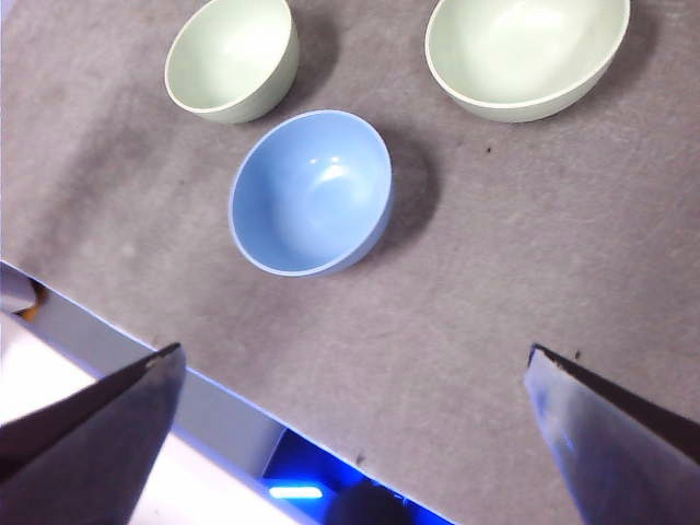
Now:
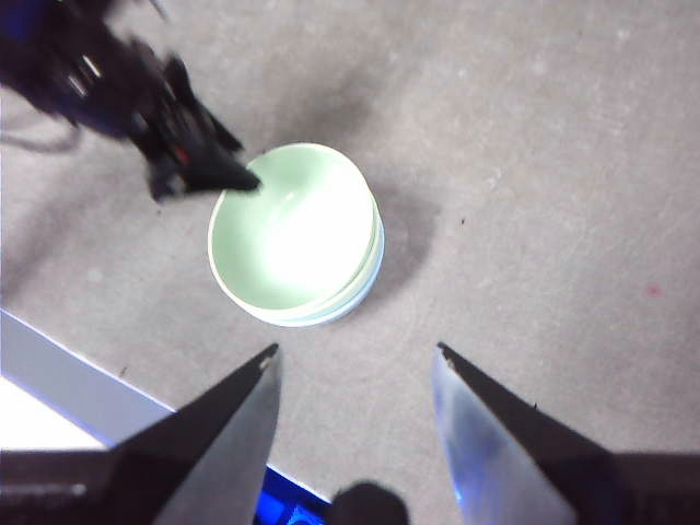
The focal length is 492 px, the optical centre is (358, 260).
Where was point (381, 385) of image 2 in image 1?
[403, 339]
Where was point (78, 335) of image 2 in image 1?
[116, 308]
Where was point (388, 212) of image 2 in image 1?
[406, 152]
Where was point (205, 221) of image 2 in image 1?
[224, 186]
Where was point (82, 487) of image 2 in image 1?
on the gripper
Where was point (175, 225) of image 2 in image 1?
[197, 193]
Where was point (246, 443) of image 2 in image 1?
on the gripper
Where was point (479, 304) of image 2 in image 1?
[510, 242]
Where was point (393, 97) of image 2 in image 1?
[407, 25]
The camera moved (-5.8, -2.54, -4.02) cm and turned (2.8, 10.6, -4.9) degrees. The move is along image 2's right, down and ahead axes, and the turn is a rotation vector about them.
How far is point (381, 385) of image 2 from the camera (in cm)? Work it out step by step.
In image 1: (403, 339)
Lens distortion: small
Corrected for the turn = (403, 339) rotated by (-2.8, -10.6, 4.9) degrees = (304, 364)
Parallax in x = 304 - 381 = -77 px
Pixels from centre = 304 - 358 = -54 px
Depth = (focal length * move right - pixels from centre * move ahead) / parallax = (492 * (-5.8) - (-54) * (-4.02)) / (-77) = (-2853.6 - 217.08) / (-77) = -3070.68 / (-77) = 39.9 cm
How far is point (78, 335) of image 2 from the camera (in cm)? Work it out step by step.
In image 1: (116, 308)
Lens distortion: small
Corrected for the turn = (116, 308) rotated by (-2.8, -10.6, 4.9) degrees = (-17, 312)
Parallax in x = -17 - 78 = -95 px
Pixels from centre = -17 - 358 = -375 px
Depth = (focal length * move right - pixels from centre * move ahead) / parallax = (492 * (-5.8) - (-375) * (-4.02)) / (-95) = (-2853.6 - 1507.5) / (-95) = -4361.1 / (-95) = 45.9 cm
